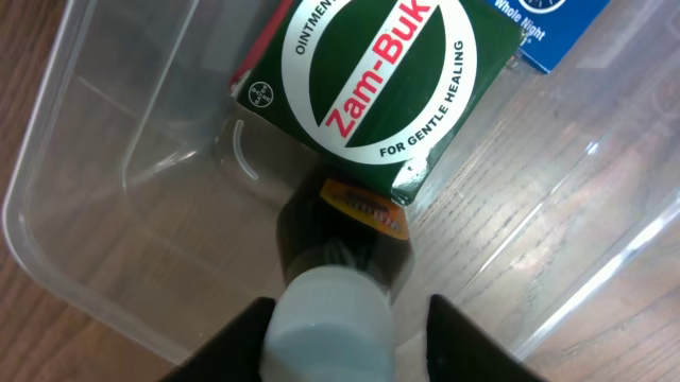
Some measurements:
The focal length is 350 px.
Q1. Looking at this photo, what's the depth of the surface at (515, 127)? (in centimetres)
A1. The camera is 16.7 centimetres from the surface at (515, 127).

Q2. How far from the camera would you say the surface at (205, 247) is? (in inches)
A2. About 7.8 inches.

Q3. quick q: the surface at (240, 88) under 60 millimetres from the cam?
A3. no

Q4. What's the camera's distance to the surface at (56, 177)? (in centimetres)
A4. The depth is 19.2 centimetres.

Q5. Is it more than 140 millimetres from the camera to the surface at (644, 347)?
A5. yes

